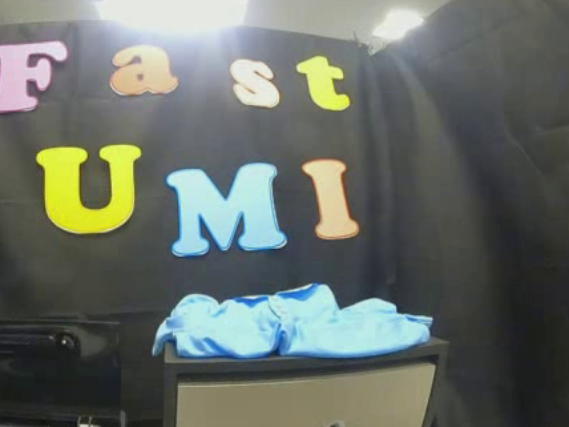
The distance between the lens and the crumpled blue garment at (x=286, y=325) is 0.6 m.
The scene depth at the spot at (x=224, y=371) is 0.5 m.
The spot at (x=173, y=71) lies at roughly 1.5 m from the camera.
